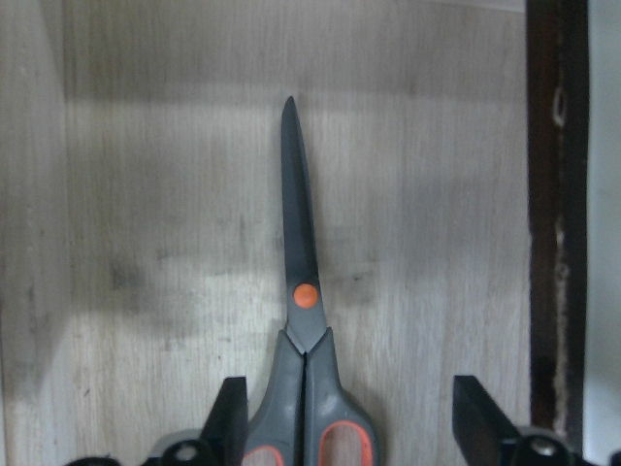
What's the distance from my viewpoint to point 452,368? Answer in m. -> ~0.214m.
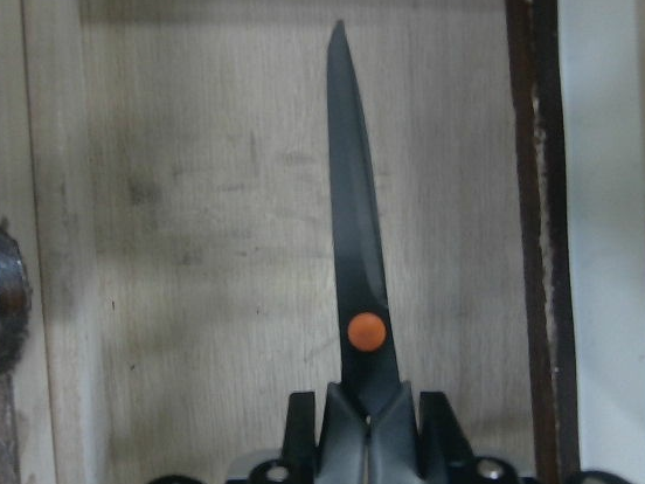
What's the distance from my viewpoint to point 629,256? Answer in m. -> ~0.147m.
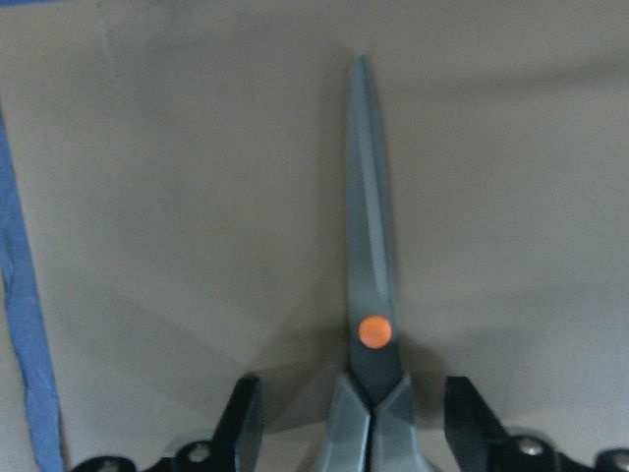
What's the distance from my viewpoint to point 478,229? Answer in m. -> ~0.143m.
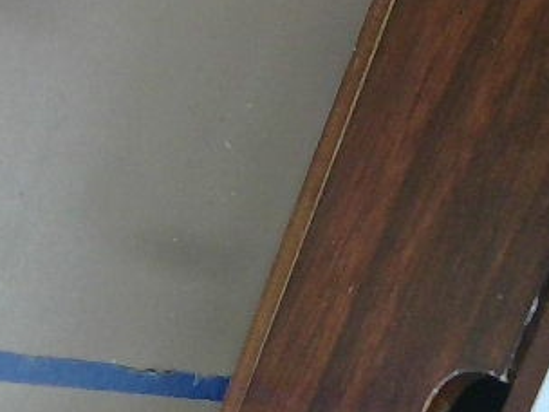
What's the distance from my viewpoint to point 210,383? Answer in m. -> ~0.300m.
